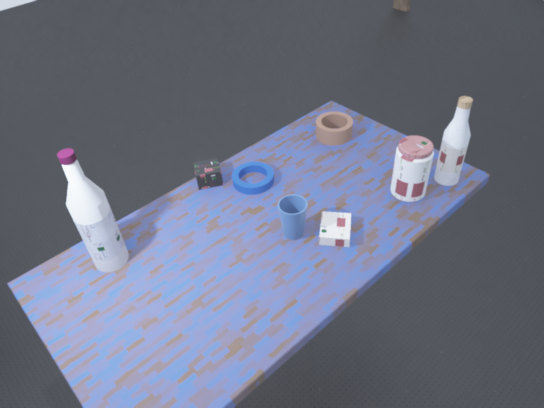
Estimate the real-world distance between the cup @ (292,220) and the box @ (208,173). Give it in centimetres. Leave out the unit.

29.8

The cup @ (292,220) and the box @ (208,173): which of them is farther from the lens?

box

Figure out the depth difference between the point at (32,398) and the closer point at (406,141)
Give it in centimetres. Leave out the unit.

47.1

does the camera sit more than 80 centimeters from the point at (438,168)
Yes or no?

yes

